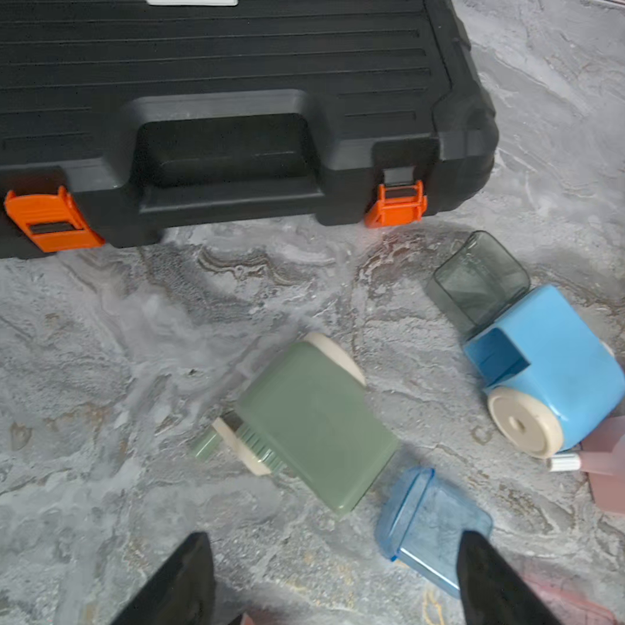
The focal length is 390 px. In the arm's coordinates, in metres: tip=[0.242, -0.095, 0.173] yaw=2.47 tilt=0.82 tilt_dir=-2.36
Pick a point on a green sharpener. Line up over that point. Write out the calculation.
Green sharpener: pixel (318, 426)
Going straight down, the gripper lands at: (304, 512)
Offset right in the picture ≈ 0.004 m
Offset up in the picture ≈ 0.043 m
Picture right, in the arm's axes = (cos(yaw), sin(yaw)) = (cos(2.47), sin(2.47)) = (-0.783, 0.622)
Picture up, in the arm's axes = (-sin(yaw), cos(yaw)) = (-0.622, -0.783)
Move = offset right × picture right + offset up × picture up = 0.004 × (-0.783, 0.622) + 0.043 × (-0.622, -0.783) = (-0.030, -0.031) m
Target = tip + move = (0.242, -0.095) + (-0.030, -0.031) = (0.212, -0.126) m
Length of the move = √((-0.030)² + (-0.031)²) = 0.043 m
Lined up already (within 0.02 m)? 0.043 ≥ 0.02, so no
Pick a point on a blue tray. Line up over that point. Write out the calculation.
Blue tray: pixel (428, 524)
Going straight down, the gripper lands at: (304, 512)
Offset right in the picture ≈ 0.071 m
Offset up in the picture ≈ -0.005 m
Picture right, in the arm's axes = (cos(yaw), sin(yaw)) = (cos(2.47), sin(2.47)) = (-0.783, 0.622)
Picture up, in the arm's axes = (-sin(yaw), cos(yaw)) = (-0.622, -0.783)
Move = offset right × picture right + offset up × picture up = 0.071 × (-0.783, 0.622) + (-0.005) × (-0.622, -0.783) = (-0.052, 0.048) m
Target = tip + move = (0.242, -0.095) + (-0.052, 0.048) = (0.190, -0.047) m
Length of the move = √((-0.052)² + 0.048²) = 0.071 m
Lined up already (within 0.02 m)? 0.071 ≥ 0.02, so no
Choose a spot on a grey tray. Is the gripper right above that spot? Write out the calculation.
Grey tray: pixel (479, 284)
Going straight down, the gripper lands at: (304, 512)
Offset right in the picture ≈ 0.131 m
Offset up in the picture ≈ 0.152 m
Picture right, in the arm's axes = (cos(yaw), sin(yaw)) = (cos(2.47), sin(2.47)) = (-0.783, 0.622)
Picture up, in the arm's axes = (-sin(yaw), cos(yaw)) = (-0.622, -0.783)
Move = offset right × picture right + offset up × picture up = 0.131 × (-0.783, 0.622) + 0.152 × (-0.622, -0.783) = (-0.197, -0.038) m
Target = tip + move = (0.242, -0.095) + (-0.197, -0.038) = (0.045, -0.133) m
Length of the move = √((-0.197)² + (-0.038)²) = 0.201 m
Lined up (within 0.02 m)? 0.201 ≥ 0.02, so no
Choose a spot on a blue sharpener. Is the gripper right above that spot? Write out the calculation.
Blue sharpener: pixel (549, 365)
Going straight down, the gripper lands at: (304, 512)
Offset right in the picture ≈ 0.141 m
Offset up in the picture ≈ 0.076 m
Picture right, in the arm's axes = (cos(yaw), sin(yaw)) = (cos(2.47), sin(2.47)) = (-0.783, 0.622)
Picture up, in the arm's axes = (-sin(yaw), cos(yaw)) = (-0.622, -0.783)
Move = offset right × picture right + offset up × picture up = 0.141 × (-0.783, 0.622) + 0.076 × (-0.622, -0.783) = (-0.158, 0.028) m
Target = tip + move = (0.242, -0.095) + (-0.158, 0.028) = (0.084, -0.067) m
Length of the move = √((-0.158)² + 0.028²) = 0.160 m
Lined up (within 0.02 m)? 0.160 ≥ 0.02, so no
